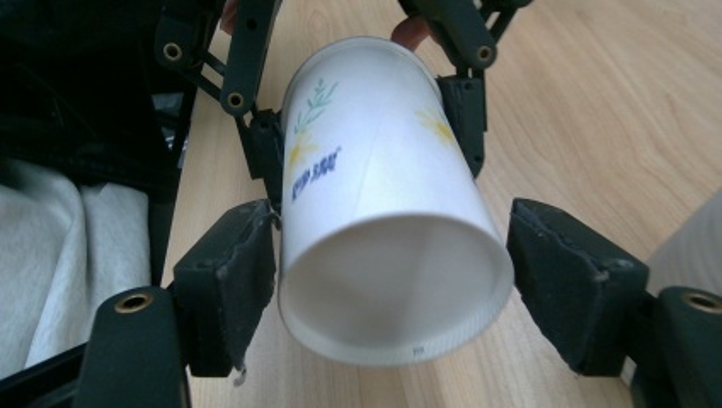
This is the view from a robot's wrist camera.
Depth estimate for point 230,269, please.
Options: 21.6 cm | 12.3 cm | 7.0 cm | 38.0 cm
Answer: 7.0 cm
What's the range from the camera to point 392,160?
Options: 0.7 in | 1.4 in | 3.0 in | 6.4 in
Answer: 3.0 in
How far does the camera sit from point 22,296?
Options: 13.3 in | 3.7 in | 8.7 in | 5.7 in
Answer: 8.7 in
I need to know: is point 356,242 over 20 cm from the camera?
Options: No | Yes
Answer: No
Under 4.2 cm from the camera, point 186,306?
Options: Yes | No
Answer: No
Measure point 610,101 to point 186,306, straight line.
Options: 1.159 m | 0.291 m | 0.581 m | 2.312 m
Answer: 0.291 m
